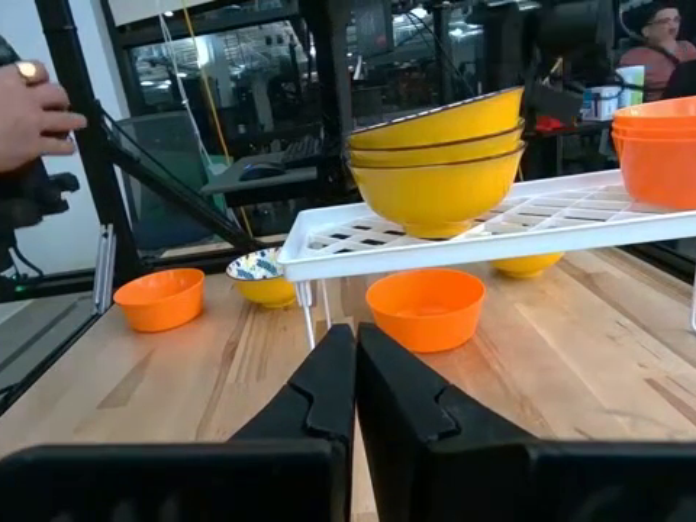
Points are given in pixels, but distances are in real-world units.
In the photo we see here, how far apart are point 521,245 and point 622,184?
0.556ft

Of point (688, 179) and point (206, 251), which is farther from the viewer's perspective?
point (206, 251)

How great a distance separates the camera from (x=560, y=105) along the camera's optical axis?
54.5cm

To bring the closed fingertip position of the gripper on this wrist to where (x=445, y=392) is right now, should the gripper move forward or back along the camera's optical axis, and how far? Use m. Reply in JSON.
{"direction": "back", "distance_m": 0.038}

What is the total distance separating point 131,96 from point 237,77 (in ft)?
2.603

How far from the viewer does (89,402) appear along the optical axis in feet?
1.473

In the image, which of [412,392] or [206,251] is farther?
[206,251]

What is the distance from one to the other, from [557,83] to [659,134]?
278mm

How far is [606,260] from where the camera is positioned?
0.616 m

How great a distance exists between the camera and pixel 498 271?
2.042 feet

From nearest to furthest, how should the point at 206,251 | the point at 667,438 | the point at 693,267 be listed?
the point at 667,438 → the point at 693,267 → the point at 206,251

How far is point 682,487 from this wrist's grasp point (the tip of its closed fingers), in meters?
0.076

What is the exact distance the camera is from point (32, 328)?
2.715 metres

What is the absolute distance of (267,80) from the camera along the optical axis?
3376 millimetres

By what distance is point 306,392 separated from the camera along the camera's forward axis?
0.070m

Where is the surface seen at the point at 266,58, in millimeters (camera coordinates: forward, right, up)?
(3337, -591, 1451)

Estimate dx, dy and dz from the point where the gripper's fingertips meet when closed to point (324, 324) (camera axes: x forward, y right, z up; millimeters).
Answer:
(431, -31, -53)

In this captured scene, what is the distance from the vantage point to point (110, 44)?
322.2 cm

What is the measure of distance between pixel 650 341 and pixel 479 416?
17.76 inches

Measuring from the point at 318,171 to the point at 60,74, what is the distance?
40.5 centimetres

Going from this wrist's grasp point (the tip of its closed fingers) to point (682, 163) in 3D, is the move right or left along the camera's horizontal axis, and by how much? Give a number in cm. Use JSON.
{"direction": "right", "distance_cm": 19.6}

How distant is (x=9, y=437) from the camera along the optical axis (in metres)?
0.406

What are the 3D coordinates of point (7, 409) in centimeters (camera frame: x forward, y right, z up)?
(45.1, -34.6, -15.1)

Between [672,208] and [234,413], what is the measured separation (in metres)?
0.361

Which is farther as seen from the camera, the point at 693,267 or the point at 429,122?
the point at 693,267

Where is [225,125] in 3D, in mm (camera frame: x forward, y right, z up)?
(3427, -909, 1004)

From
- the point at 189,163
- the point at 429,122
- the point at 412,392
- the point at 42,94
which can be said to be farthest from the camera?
the point at 189,163
